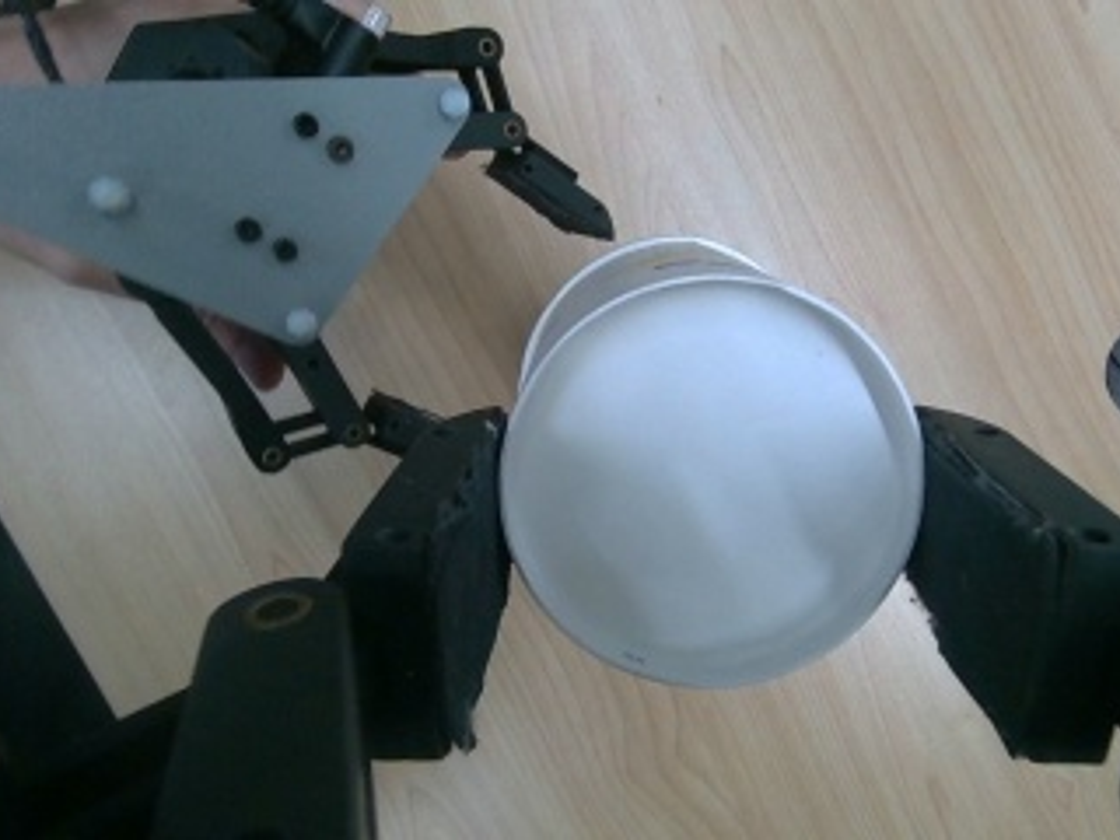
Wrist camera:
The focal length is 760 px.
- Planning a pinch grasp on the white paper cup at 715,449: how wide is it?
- Around 5.1 centimetres.
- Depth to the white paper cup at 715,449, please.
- Around 9.2 centimetres.
